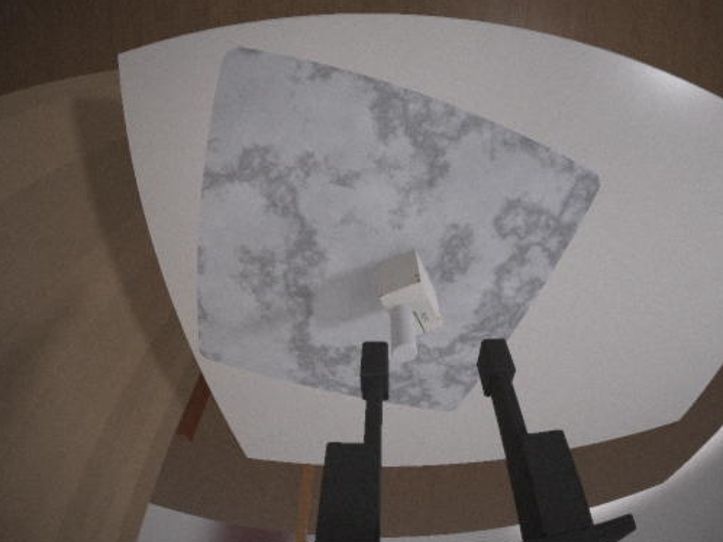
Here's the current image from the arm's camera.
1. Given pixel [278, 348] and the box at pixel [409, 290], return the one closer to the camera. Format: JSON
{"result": "box at pixel [409, 290]"}
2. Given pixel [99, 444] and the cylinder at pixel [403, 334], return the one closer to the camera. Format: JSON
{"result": "cylinder at pixel [403, 334]"}
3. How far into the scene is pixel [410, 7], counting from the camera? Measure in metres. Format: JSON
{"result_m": 0.886}
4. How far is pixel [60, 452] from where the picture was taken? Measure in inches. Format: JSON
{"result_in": 13.7}
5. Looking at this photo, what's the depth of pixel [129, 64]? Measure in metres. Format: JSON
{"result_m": 0.265}
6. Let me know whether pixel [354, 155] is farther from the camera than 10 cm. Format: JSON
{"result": true}
